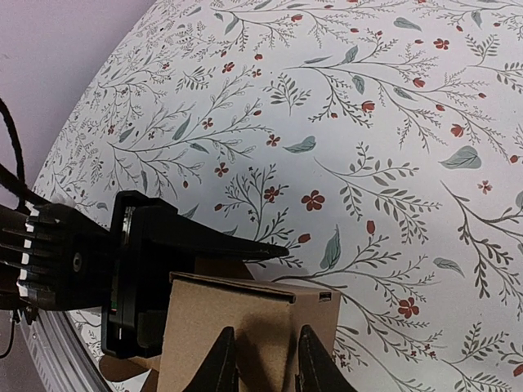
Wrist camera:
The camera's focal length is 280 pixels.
how far till the fingertips are even with the box @ [267, 314] Answer: 0.5cm
aim check on the box @ [267, 314], tolerance 2cm Answer: yes
